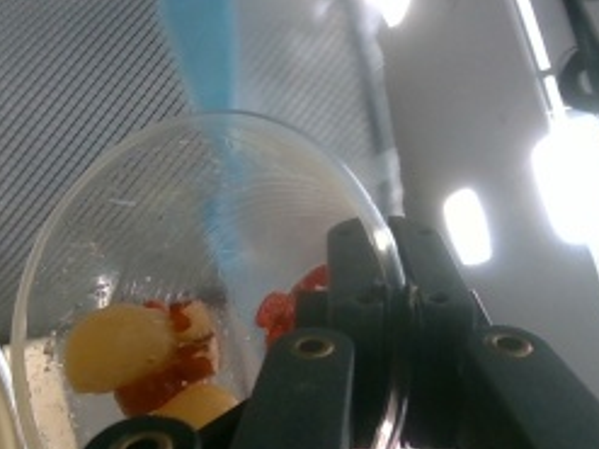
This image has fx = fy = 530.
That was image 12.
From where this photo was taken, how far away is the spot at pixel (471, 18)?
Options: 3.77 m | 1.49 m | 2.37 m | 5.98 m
2.37 m

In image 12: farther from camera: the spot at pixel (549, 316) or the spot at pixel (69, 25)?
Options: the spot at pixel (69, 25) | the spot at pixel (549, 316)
the spot at pixel (549, 316)

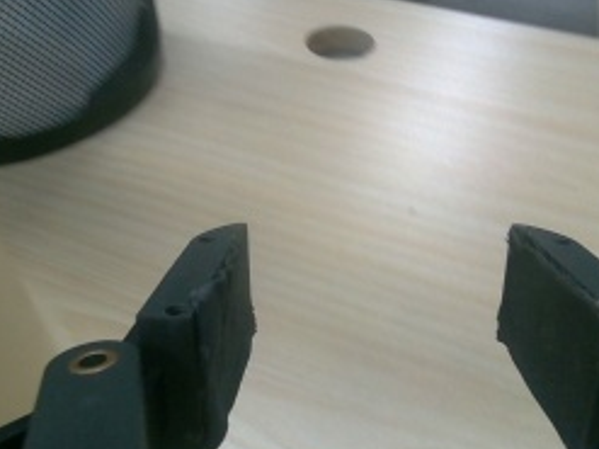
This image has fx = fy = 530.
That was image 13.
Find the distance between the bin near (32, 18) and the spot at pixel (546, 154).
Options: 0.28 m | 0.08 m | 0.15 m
0.28 m

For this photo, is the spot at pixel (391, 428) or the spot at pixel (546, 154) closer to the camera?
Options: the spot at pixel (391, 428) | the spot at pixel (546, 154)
the spot at pixel (391, 428)

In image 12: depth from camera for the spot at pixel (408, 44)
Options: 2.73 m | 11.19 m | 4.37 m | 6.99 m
2.73 m

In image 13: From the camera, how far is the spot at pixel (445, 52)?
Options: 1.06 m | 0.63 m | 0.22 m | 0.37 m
0.37 m

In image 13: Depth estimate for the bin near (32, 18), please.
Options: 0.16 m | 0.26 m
0.26 m

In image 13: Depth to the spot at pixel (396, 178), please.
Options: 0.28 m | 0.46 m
0.28 m

